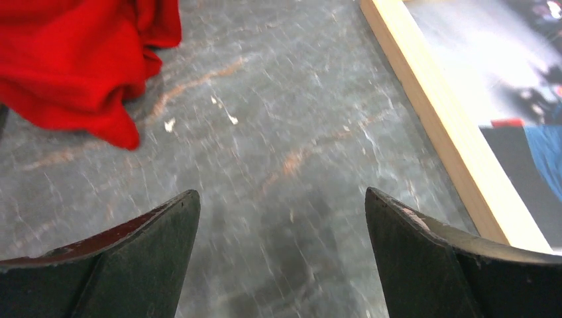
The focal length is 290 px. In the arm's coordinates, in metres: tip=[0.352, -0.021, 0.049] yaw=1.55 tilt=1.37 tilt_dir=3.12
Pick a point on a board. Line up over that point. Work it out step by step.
Board: pixel (496, 208)
Where the gripper would land: (282, 218)
Error right in the picture ~ 0.131 m
Error up in the picture ~ 0.000 m
Picture right, in the arm's axes = (cos(yaw), sin(yaw)) = (cos(1.55), sin(1.55)) = (0.021, 1.000)
Picture up, in the arm's axes = (-sin(yaw), cos(yaw)) = (-1.000, 0.021)
Move = error right * picture right + error up * picture up = 0.131 * (0.021, 1.000) + 0.000 * (-1.000, 0.021) = (0.003, 0.131) m
Goal = tip + move = (0.352, -0.021) + (0.003, 0.131) = (0.355, 0.110) m
Length of the move = sqrt(0.003**2 + 0.131**2) = 0.131 m
Lined up before the move (within 0.02 m)? 0.131 >= 0.02, so no
